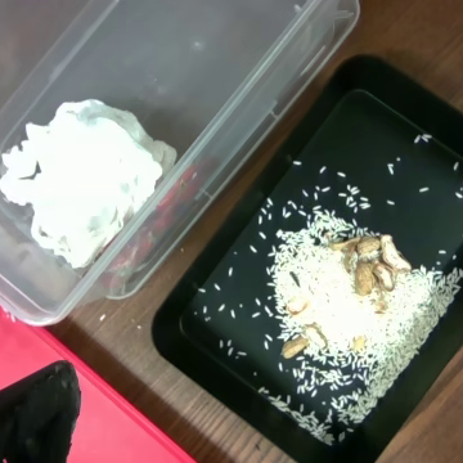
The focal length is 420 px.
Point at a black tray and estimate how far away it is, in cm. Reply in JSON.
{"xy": [374, 109], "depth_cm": 33.7}
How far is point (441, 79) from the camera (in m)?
0.34
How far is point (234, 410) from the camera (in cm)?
30.2
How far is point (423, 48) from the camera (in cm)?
34.0
